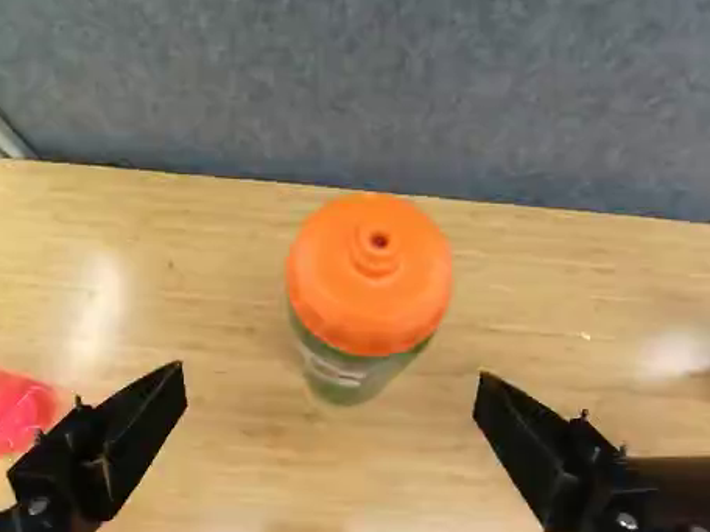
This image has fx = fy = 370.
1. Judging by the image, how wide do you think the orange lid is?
67 millimetres.
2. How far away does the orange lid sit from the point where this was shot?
142 millimetres.
